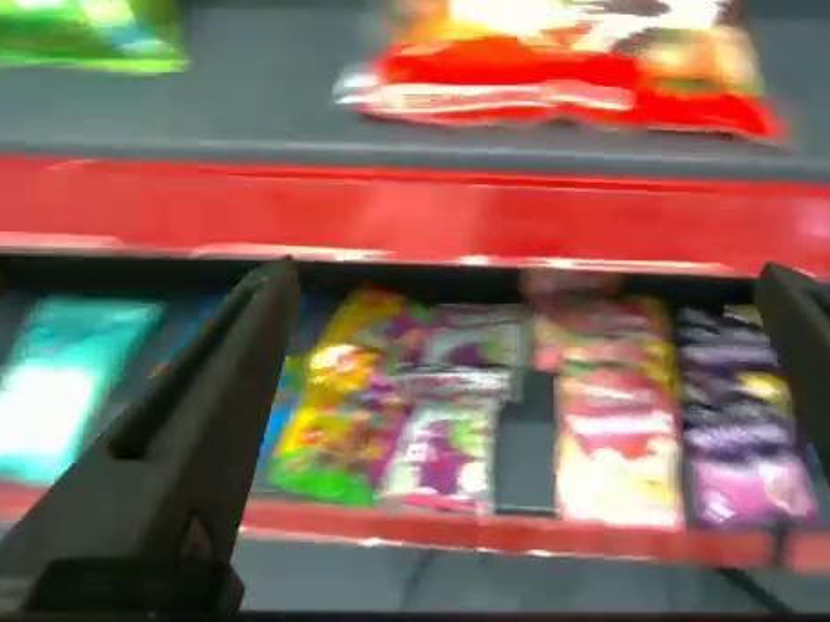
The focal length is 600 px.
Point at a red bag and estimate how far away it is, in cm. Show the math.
Location: (570, 53)
Edge pixels: (393, 39), (754, 55)
Span in pixels = √((754 - 393)² + (55 - 39)²) = 361 px
Physical span ≈ 15.0 cm
Distance = focal length × physical span / span in pixels = 600 × 15.0 / 361 = 24.9 cm
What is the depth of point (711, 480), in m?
0.57
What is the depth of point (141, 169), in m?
0.25
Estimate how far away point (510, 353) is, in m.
0.66
